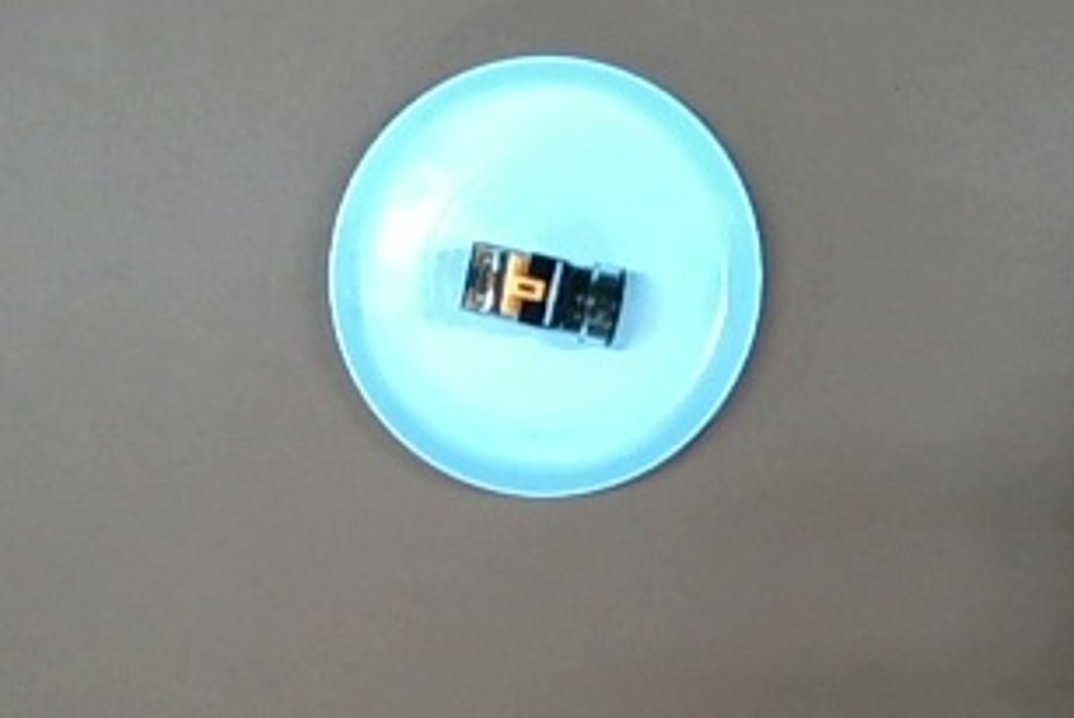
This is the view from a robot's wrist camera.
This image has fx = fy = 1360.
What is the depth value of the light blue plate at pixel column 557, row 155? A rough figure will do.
58 cm.
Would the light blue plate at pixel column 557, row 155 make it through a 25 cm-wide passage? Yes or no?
Yes.
